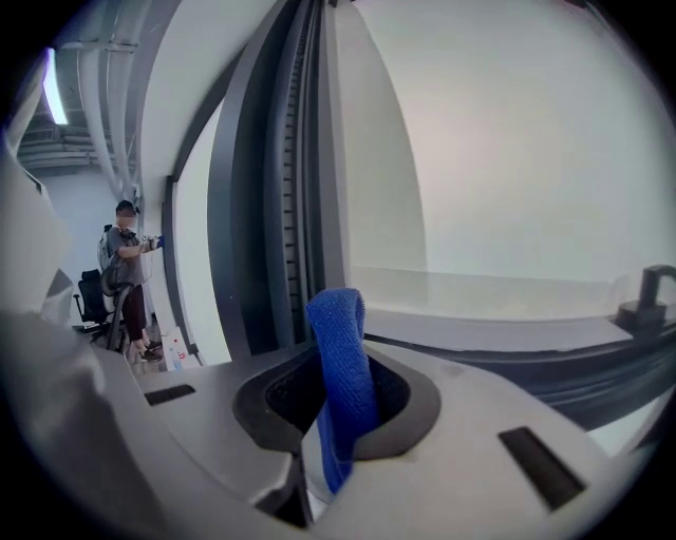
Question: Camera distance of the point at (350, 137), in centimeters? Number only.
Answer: 16.8

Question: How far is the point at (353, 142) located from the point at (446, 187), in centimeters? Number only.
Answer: 12.1

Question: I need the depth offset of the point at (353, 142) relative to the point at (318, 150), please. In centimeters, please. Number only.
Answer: 2.9

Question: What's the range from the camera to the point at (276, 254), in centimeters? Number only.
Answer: 13.0

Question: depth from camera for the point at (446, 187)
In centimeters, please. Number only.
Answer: 12.9

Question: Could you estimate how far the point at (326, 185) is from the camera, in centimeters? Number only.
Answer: 15.1

